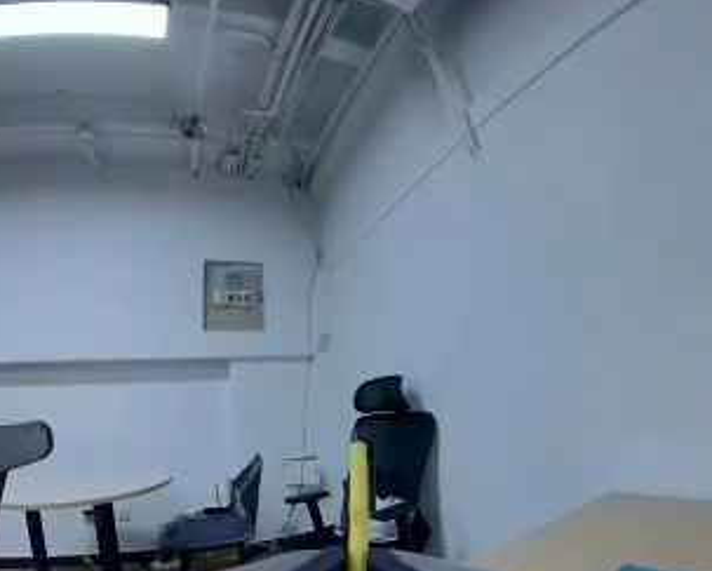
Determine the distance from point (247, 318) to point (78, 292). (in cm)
Best guess: 122.2cm.
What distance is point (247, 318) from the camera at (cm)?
Maybe 257.2cm.
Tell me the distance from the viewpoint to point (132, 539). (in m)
About 1.770m from the camera.
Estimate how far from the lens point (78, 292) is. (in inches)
83.4in.
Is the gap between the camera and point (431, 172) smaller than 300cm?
Yep
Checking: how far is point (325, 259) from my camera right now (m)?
Estimated at 2.798m.
